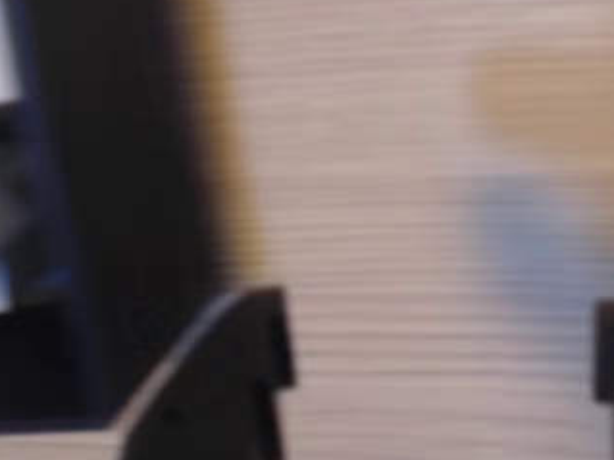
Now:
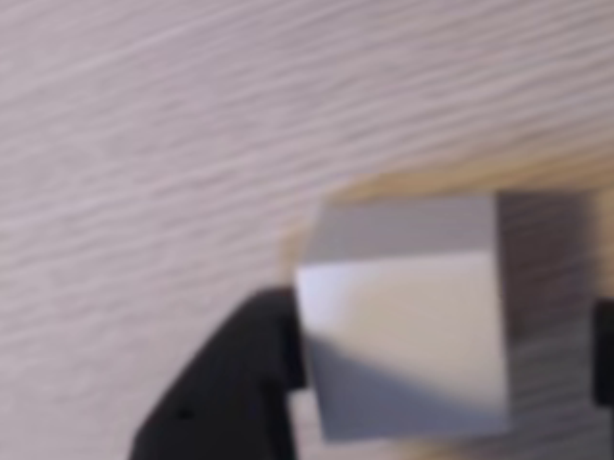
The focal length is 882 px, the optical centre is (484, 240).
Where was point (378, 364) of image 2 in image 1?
out of view
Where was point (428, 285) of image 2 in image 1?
out of view
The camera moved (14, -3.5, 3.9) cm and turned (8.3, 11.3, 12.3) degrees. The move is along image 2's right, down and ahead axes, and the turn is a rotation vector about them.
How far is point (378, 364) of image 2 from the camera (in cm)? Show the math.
In image 1: out of view, so can't triangulate
Depth ≈ 11.7 cm
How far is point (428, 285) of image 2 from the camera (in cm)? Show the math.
In image 1: out of view, so can't triangulate
Depth ≈ 11.5 cm
